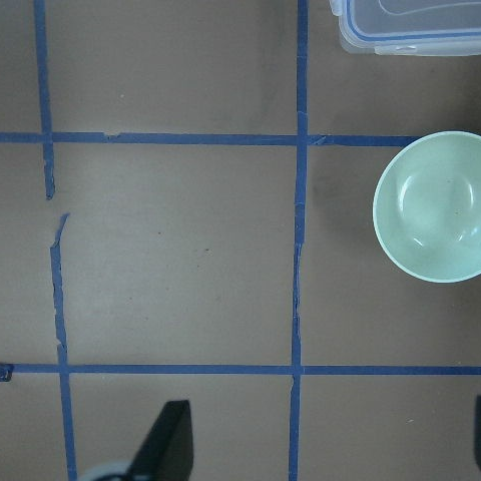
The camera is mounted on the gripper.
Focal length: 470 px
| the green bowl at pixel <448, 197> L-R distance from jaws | Right 13.8 centimeters. |
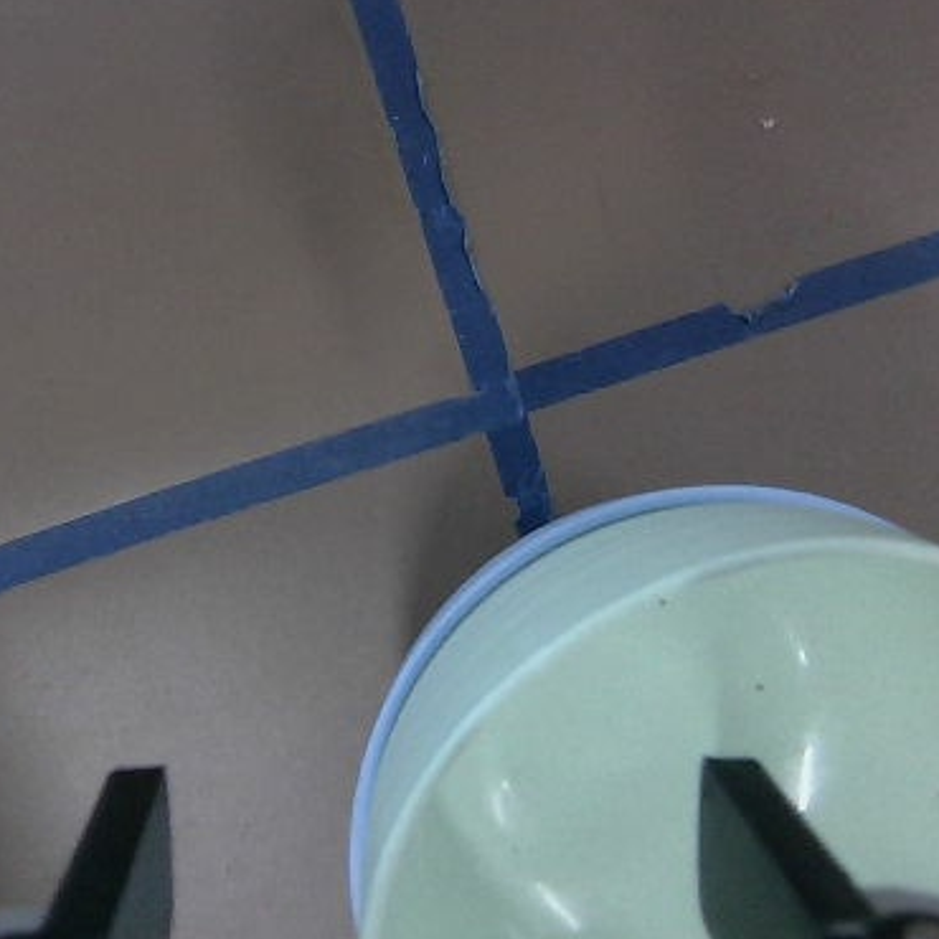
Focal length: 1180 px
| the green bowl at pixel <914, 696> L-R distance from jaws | Right 10.1 centimeters. |
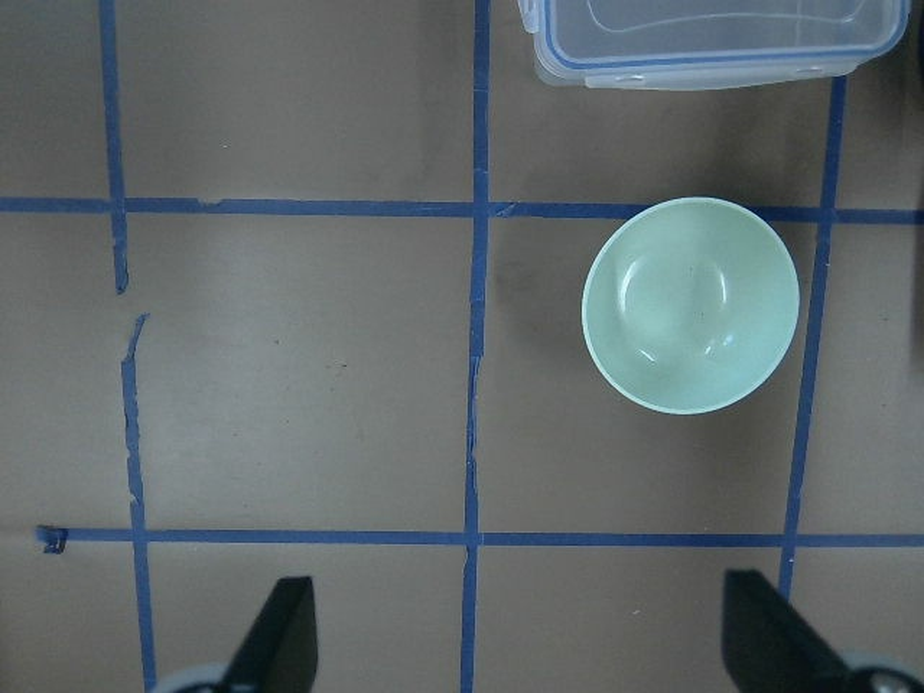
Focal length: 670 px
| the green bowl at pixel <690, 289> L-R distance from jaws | Right 14.3 centimeters. |
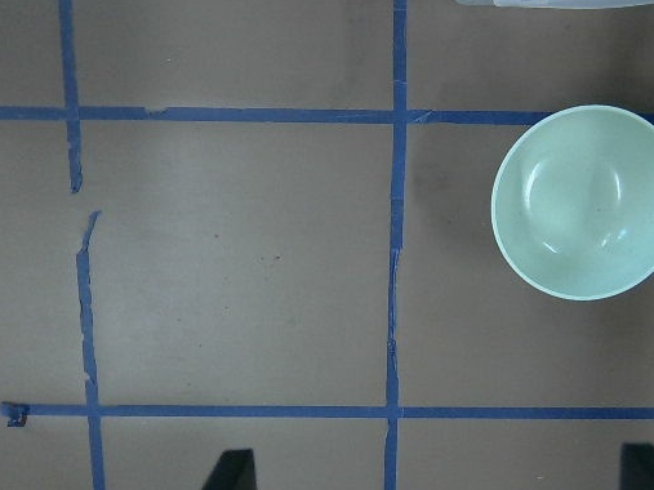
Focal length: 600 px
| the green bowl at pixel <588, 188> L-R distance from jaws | Right 14.0 centimeters. |
